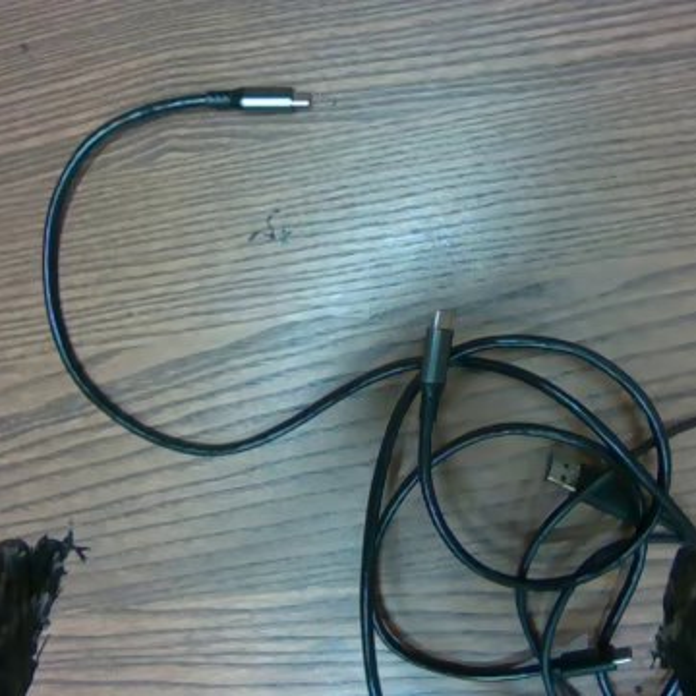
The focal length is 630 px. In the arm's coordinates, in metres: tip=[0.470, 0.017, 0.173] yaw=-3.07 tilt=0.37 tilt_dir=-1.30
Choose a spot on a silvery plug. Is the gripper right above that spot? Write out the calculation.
Silvery plug: pixel (267, 101)
Spot straight below the gripper: (397, 400)
Error right in the image ≈ -0.056 m
Error up in the image ≈ 0.125 m
Image right, in the arm's axes = (cos(yaw), sin(yaw)) = (cos(-3.07), sin(-3.07)) = (-0.997, -0.072)
Image up, in the arm's axes = (-sin(yaw), cos(yaw)) = (0.072, -0.997)
Move = error right × image right + error up × image up = -0.056 × (-0.997, -0.072) + 0.125 × (0.072, -0.997) = (0.065, -0.121) m
Target = tip + move = (0.470, 0.017) + (0.065, -0.121) = (0.535, -0.104) m
Length of the move = √(0.065² + (-0.121)²) = 0.137 m
Lined up (within 0.02 m)? 0.137 ≥ 0.02, so no
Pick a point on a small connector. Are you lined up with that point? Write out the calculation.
Small connector: pixel (573, 466)
Spot straight below the gripper: (397, 400)
Error right in the image ≈ 0.075 m
Error up in the image ≈ -0.027 m
Image right, in the arm's axes = (cos(yaw), sin(yaw)) = (cos(-3.07), sin(-3.07)) = (-0.997, -0.072)
Image up, in the arm's axes = (-sin(yaw), cos(yaw)) = (0.072, -0.997)
Move = error right × image right + error up × image up = 0.075 × (-0.997, -0.072) + (-0.027) × (0.072, -0.997) = (-0.077, 0.022) m
Target = tip + move = (0.470, 0.017) + (-0.077, 0.022) = (0.393, 0.039) m
Length of the move = √((-0.077)² + 0.022²) = 0.080 m
Lined up (within 0.02 m)? 0.080 ≥ 0.02, so no
